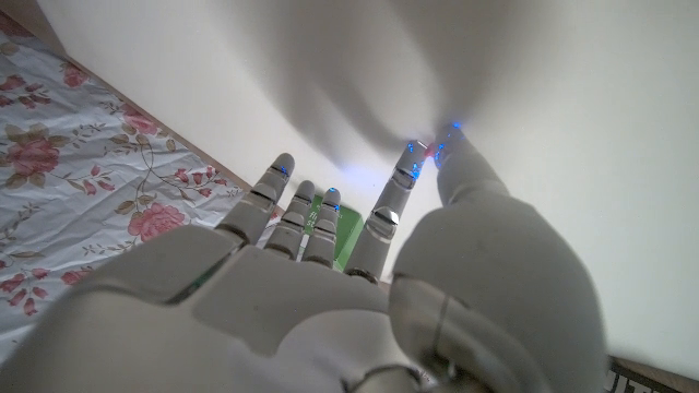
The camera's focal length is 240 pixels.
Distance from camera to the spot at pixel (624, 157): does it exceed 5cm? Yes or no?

Yes

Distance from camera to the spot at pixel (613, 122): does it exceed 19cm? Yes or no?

No

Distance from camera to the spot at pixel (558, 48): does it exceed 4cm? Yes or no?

Yes

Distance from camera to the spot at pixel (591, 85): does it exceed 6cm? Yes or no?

Yes

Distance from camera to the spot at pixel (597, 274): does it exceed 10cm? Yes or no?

Yes

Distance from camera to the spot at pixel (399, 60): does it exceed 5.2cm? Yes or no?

Yes

